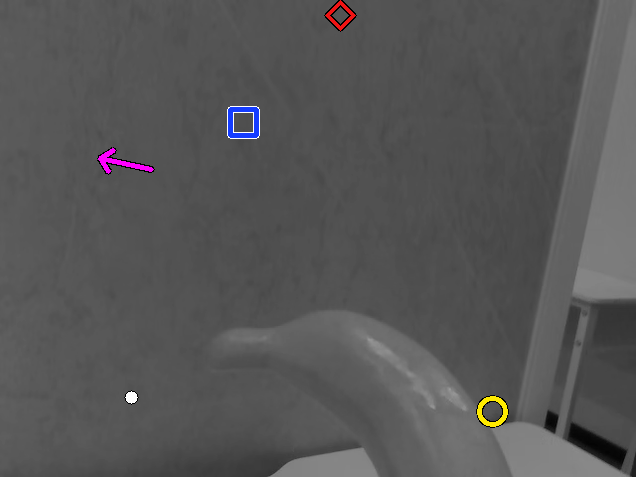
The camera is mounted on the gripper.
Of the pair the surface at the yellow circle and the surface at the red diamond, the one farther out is the surface at the yellow circle.
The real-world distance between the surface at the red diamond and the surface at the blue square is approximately 143 mm.
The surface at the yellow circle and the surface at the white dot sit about 494 mm from each other.
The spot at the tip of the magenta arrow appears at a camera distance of 510 mm.
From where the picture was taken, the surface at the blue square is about 566 mm away.
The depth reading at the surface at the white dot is 569 mm.
